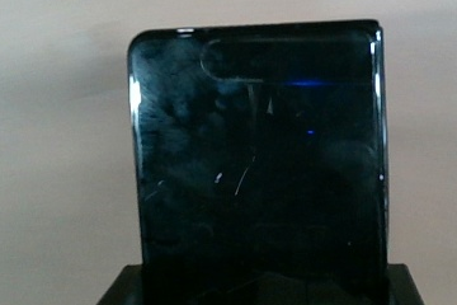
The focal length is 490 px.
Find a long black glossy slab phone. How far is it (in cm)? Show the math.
Position in the image: (259, 121)
Opposite edges: (140, 216), (385, 205)
Span in pixels = sqrt((385 - 140)^2 + (216 - 205)^2) = 245 px
Real span ≈ 6.9 cm
Distance from the camera = focal length * real span / span in pixels = 490 * 6.9 / 245 = 13.8 cm
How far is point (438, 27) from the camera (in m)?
0.21
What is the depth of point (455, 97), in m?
0.22
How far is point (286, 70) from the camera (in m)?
0.13
